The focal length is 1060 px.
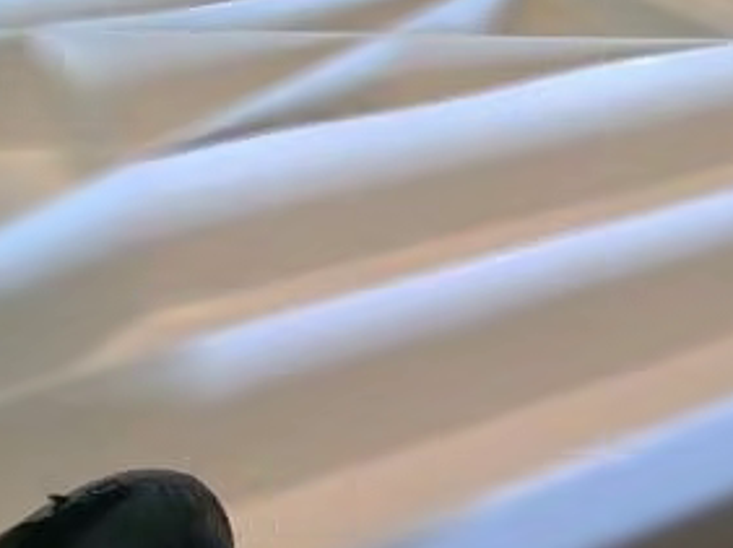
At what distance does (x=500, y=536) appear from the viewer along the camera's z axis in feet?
0.421

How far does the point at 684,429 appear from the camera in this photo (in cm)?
12.3

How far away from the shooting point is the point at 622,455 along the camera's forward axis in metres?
0.132

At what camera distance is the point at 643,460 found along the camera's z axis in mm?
131
